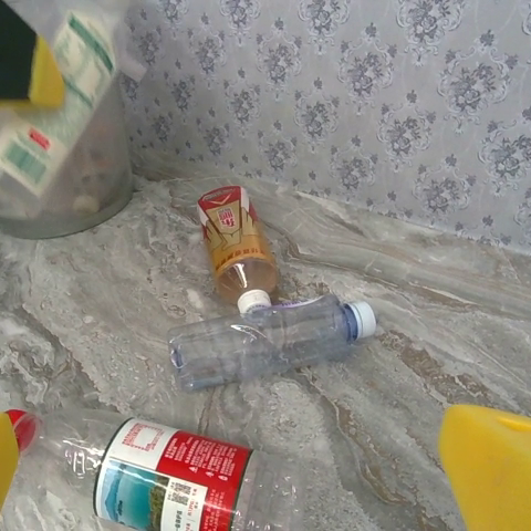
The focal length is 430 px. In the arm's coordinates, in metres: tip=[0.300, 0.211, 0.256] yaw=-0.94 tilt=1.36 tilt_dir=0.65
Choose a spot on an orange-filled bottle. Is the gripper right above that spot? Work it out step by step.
Orange-filled bottle: at (245, 270)
Where the gripper would land: below the image
Offset right in the image ≈ 0.008 m
Offset up in the image ≈ 0.275 m
Image right, in the arm's axes = (cos(yaw), sin(yaw)) = (cos(-0.94), sin(-0.94)) = (0.590, -0.808)
Image up, in the arm's axes = (-sin(yaw), cos(yaw)) = (0.808, 0.590)
Move = offset right * image right + offset up * image up = 0.008 * (0.590, -0.808) + 0.275 * (0.808, 0.590) = (0.227, 0.156) m
Target = tip + move = (0.300, 0.211) + (0.227, 0.156) = (0.527, 0.367) m
Distance to move = sqrt(0.227^2 + 0.156^2) = 0.275 m
Lined up (within 0.02 m)? 0.275 >= 0.02, so no
